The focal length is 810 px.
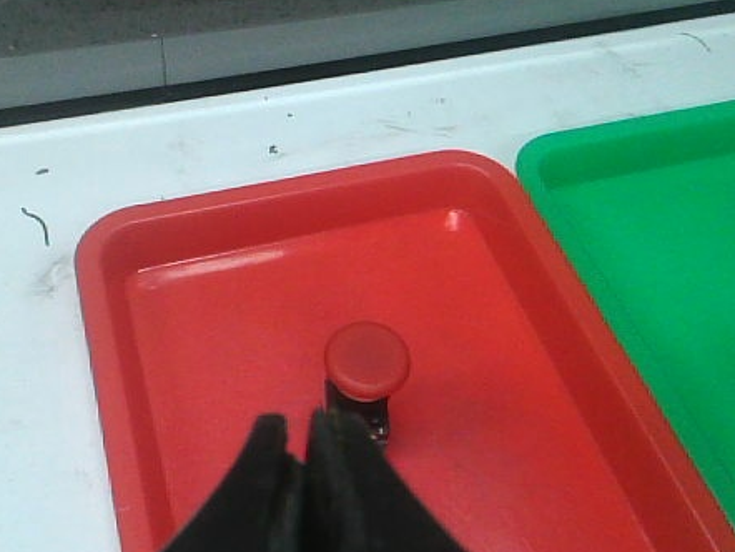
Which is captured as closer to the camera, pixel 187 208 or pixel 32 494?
pixel 32 494

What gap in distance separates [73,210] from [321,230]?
0.499 feet

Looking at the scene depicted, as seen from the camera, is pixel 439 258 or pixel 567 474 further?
pixel 439 258

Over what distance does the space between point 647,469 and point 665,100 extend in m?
0.302

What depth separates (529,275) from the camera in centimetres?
47.1

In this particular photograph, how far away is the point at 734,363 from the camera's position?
0.466m

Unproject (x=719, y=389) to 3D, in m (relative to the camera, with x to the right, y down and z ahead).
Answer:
(0.188, 0.061, 0.454)

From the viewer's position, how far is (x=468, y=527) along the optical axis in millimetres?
392

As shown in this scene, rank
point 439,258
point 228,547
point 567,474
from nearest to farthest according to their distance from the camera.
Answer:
point 228,547
point 567,474
point 439,258

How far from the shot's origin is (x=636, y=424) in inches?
16.04

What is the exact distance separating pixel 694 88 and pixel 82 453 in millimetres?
483

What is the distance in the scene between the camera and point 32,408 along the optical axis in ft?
1.334

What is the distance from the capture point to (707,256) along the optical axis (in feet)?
1.675

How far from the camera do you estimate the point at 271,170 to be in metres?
0.526

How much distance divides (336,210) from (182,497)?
19.4 centimetres

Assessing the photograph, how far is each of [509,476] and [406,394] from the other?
0.216ft

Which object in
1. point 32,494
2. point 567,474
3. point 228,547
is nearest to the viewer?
point 228,547

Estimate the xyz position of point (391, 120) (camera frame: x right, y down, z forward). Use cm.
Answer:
(1.6, -10.7, 56.6)

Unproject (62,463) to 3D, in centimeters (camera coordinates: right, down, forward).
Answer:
(-14.9, 9.1, 39.0)

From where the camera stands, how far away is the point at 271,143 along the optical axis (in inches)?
21.35

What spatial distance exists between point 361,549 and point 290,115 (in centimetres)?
50.2

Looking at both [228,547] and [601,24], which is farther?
[601,24]

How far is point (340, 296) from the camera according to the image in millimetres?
469
